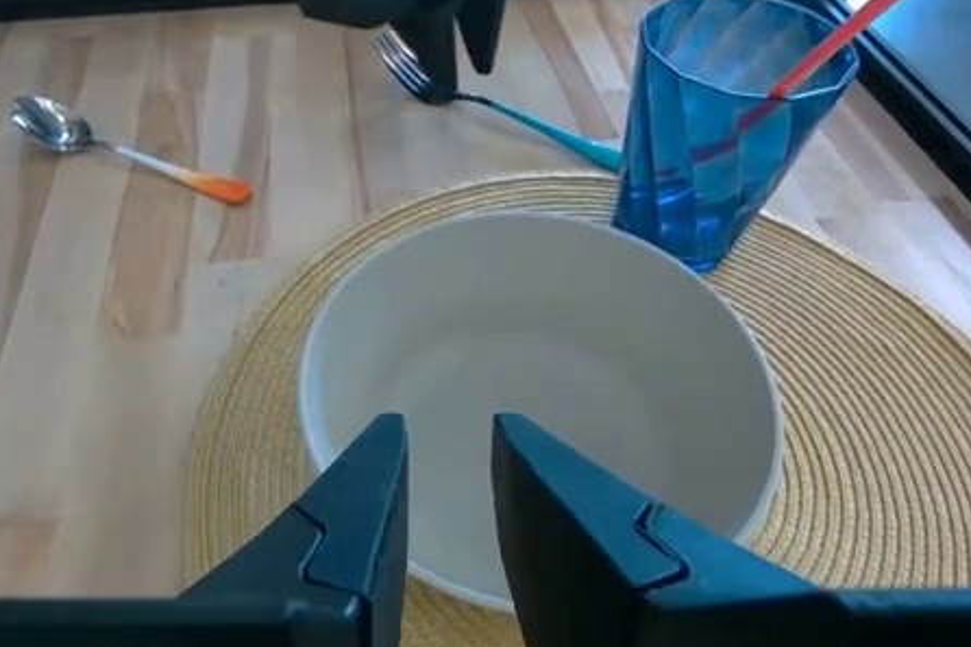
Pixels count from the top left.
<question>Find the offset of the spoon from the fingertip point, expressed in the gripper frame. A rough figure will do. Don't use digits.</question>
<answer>Left by nineteen centimetres / up by one centimetre / forward by thirty-six centimetres.</answer>
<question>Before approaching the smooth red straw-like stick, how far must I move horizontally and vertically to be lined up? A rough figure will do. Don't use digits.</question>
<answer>Right by fourteen centimetres / up by seven centimetres.</answer>
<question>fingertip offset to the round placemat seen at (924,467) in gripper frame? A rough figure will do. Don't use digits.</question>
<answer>Right by twenty-one centimetres / down by ten centimetres / forward by sixteen centimetres.</answer>
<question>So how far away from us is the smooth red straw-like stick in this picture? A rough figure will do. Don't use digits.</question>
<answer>Twenty-two centimetres.</answer>
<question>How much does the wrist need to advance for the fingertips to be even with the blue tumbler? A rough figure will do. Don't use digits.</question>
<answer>Twenty-one centimetres.</answer>
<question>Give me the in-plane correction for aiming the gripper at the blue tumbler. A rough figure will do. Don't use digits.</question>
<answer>Right by twelve centimetres / up by three centimetres.</answer>
